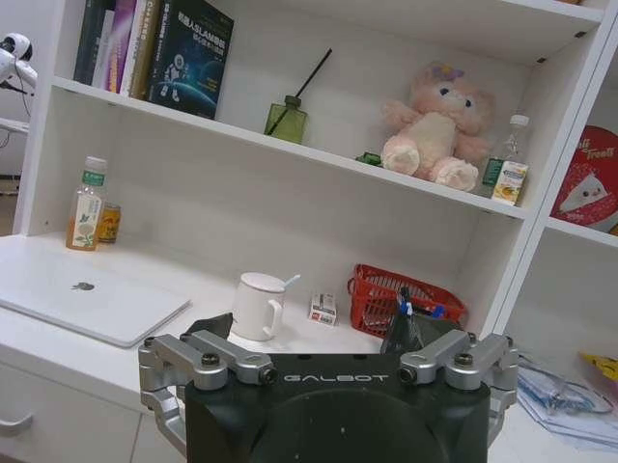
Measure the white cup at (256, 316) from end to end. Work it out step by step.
Real size ≈ 11.1 cm
Endpoints: (254, 340), (261, 274)
Size in the image = sqrt((261 - 254)^2 + (340 - 274)^2) = 66 px
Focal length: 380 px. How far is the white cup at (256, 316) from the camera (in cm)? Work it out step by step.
Depth = focal length * real size / size in the image = 380 * 11.1 / 66 = 63.9 cm
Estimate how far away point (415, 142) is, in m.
0.761
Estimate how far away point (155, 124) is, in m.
0.950
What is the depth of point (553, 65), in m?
0.731
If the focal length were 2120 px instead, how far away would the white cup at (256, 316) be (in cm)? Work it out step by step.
Depth = focal length * real size / size in the image = 2120 * 11.1 / 66 = 356.5 cm
